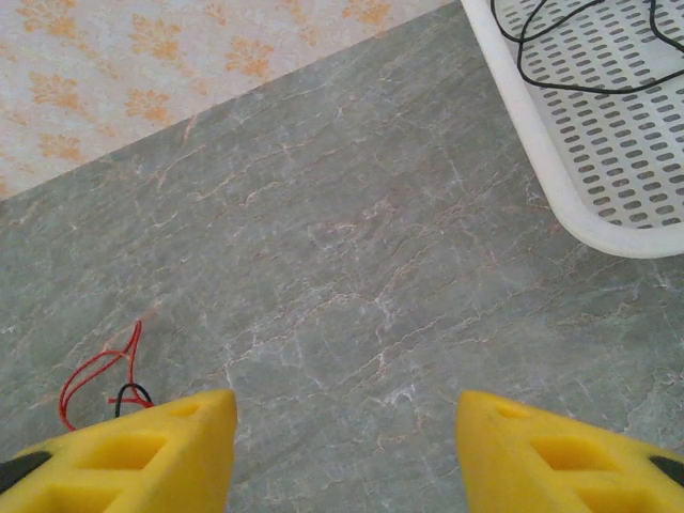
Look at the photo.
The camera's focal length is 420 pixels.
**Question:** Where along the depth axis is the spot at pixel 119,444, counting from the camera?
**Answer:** Approximately 3 inches.

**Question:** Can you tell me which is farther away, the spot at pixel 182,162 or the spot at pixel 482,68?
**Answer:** The spot at pixel 182,162.

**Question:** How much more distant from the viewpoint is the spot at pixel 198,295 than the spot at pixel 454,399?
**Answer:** Approximately 5 inches.

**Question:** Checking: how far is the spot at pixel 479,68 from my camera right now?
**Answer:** Approximately 15 inches.

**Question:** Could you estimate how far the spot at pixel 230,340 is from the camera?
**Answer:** Approximately 15 inches.

